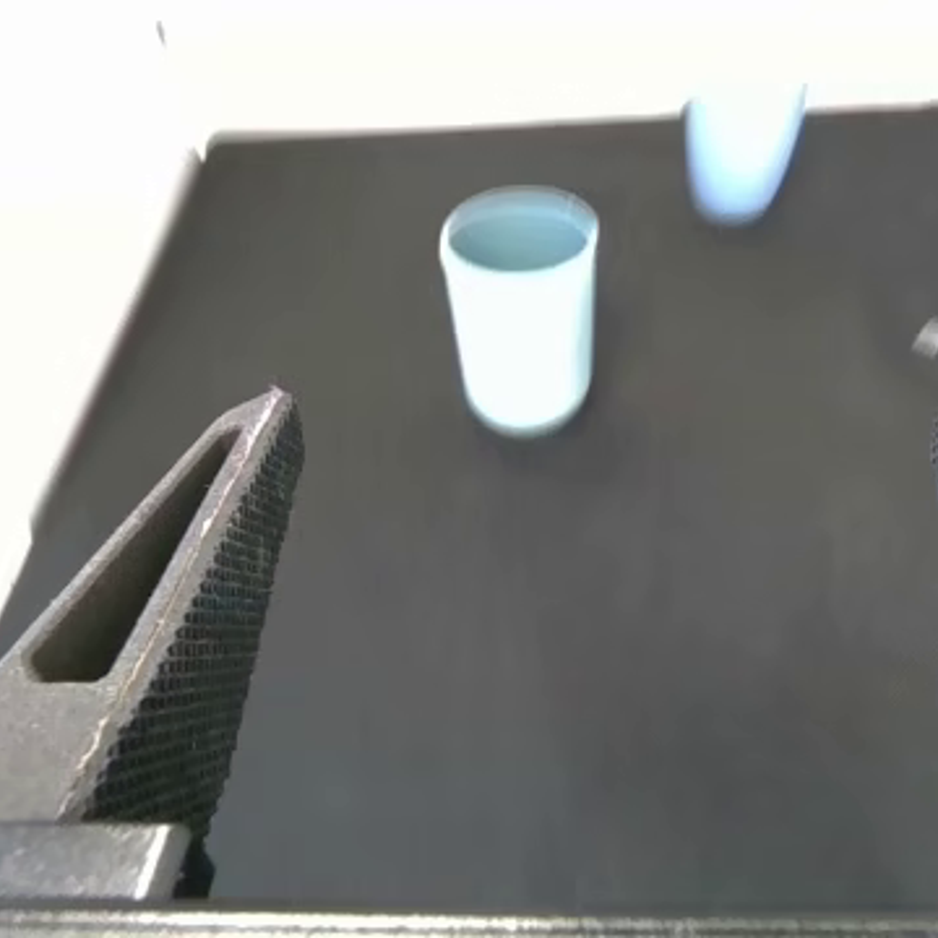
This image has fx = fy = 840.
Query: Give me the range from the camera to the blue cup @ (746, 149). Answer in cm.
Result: roughly 52.4 cm
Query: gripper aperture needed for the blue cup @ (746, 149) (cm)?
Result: roughly 6.7 cm
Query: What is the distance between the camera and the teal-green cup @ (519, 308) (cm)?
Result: roughly 36.9 cm
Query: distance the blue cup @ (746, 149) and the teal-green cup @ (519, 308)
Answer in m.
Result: roughly 0.244 m
